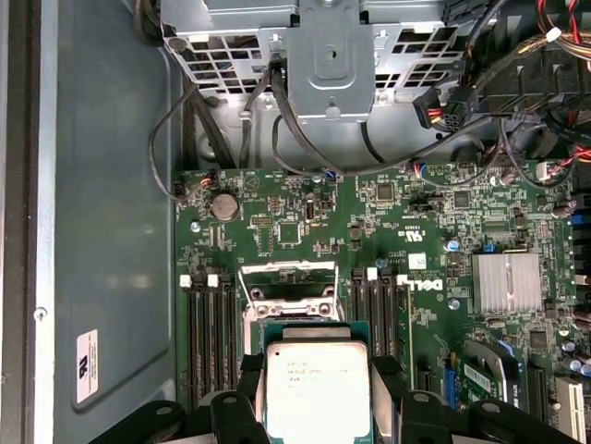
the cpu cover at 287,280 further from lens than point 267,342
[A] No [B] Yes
[B] Yes
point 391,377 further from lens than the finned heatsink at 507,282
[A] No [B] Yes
[A] No
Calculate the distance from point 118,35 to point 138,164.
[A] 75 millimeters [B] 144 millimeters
[A] 75 millimeters
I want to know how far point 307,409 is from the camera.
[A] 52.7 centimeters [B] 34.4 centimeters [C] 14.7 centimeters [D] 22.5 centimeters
[C] 14.7 centimeters
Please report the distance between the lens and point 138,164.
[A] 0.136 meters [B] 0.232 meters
[B] 0.232 meters
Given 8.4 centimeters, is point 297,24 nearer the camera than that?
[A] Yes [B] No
[B] No
